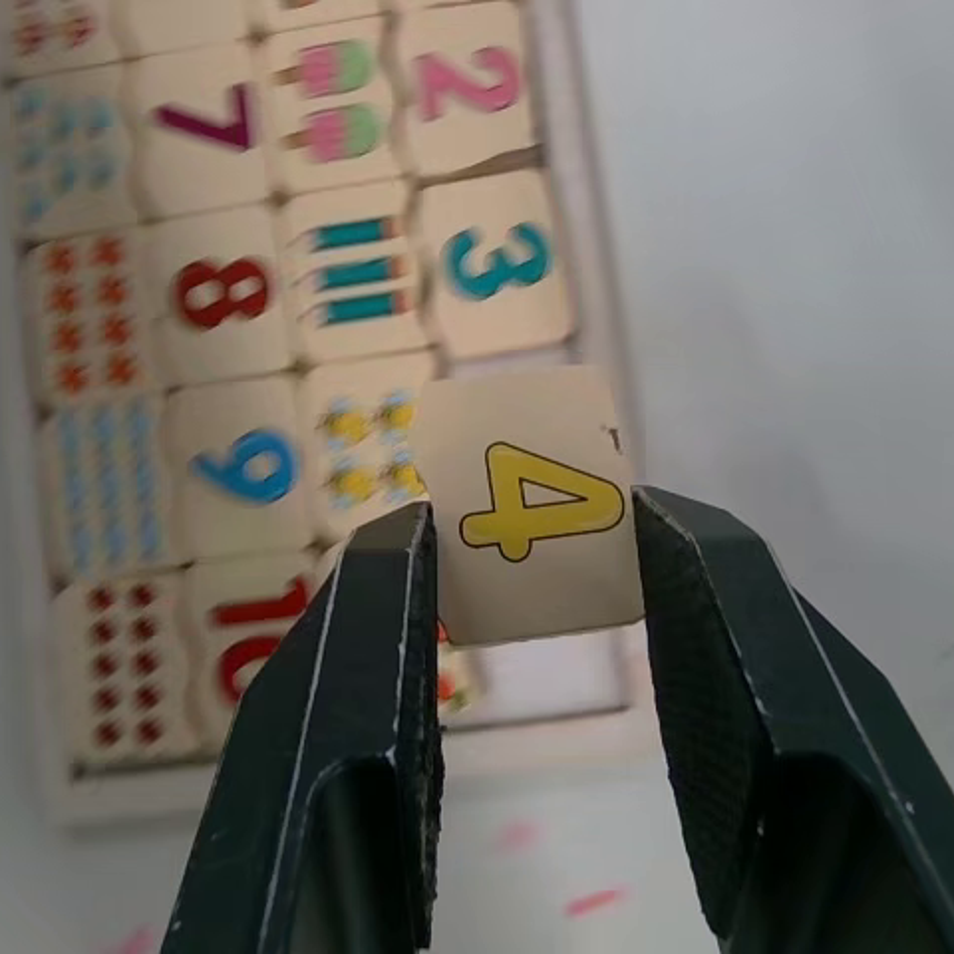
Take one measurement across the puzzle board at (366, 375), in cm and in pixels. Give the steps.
True size ≈ 13.1 cm
Edge pixels: (6, 416), (618, 347)
Size in pixels = √((618 - 6)² + (416 - 347)²) = 616 px
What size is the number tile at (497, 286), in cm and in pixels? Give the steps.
True size ≈ 3.6 cm
Edge pixels: (480, 179), (507, 350)
Size in pixels = √((507 - 480)² + (350 - 179)²) = 173 px
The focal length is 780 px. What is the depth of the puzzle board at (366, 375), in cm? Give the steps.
Distance = focal length · true size / size in pixels = 780 · 13.1 / 616 = 16.6 cm
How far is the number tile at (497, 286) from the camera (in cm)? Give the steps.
Distance = focal length · true size / size in pixels = 780 · 3.6 / 173 = 16.2 cm
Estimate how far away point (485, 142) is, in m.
0.161
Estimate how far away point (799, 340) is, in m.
0.162
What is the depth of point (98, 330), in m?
0.164
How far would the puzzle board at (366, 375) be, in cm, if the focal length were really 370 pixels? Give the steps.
Distance = focal length · true size / size in pixels = 370 · 13.1 / 616 = 7.9 cm
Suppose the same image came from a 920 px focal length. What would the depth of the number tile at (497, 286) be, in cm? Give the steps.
Distance = focal length · true size / size in pixels = 920 · 3.6 / 173 = 19.1 cm
